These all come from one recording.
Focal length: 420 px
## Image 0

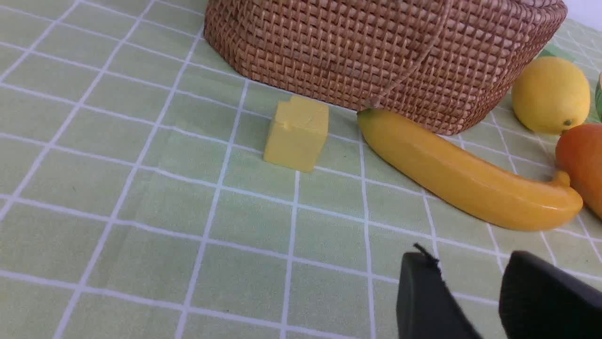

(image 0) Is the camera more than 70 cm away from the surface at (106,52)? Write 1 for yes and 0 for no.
0
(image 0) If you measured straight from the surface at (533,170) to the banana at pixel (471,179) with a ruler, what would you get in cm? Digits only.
12.2
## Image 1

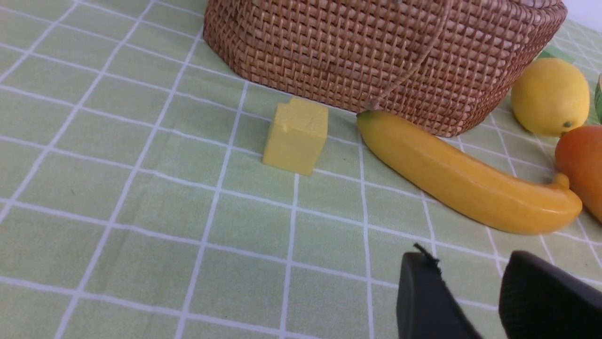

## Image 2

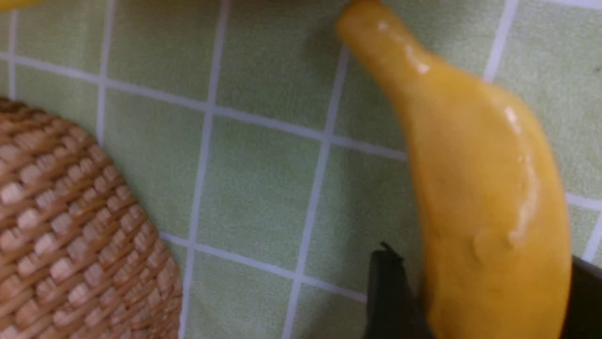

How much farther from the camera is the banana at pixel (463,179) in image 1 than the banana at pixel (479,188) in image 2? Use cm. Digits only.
19.6
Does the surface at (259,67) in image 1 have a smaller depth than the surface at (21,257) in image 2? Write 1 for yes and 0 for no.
0
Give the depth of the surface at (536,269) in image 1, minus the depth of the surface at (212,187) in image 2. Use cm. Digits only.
-4.6
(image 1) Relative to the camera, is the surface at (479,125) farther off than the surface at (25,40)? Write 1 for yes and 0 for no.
1
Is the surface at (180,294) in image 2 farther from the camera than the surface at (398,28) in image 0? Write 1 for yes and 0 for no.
0
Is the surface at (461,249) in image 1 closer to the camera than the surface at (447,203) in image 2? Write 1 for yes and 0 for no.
0
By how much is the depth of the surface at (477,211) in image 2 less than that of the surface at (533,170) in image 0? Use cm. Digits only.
27.9
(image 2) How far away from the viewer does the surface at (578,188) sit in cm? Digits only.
11.6
